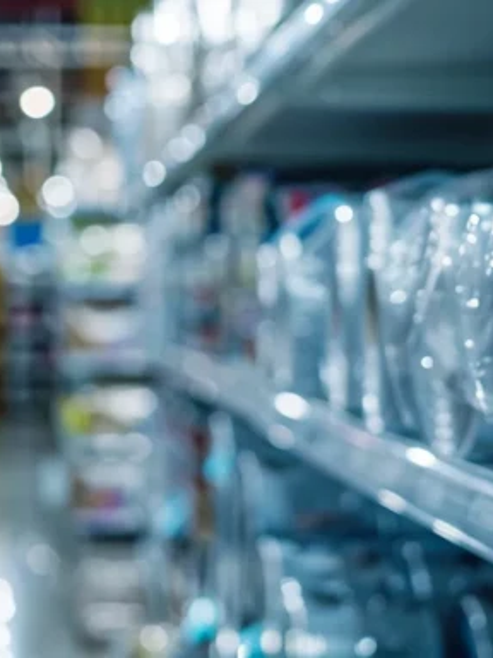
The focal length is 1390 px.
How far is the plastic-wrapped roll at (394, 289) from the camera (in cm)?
162.2
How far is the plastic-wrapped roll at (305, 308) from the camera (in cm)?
207.0
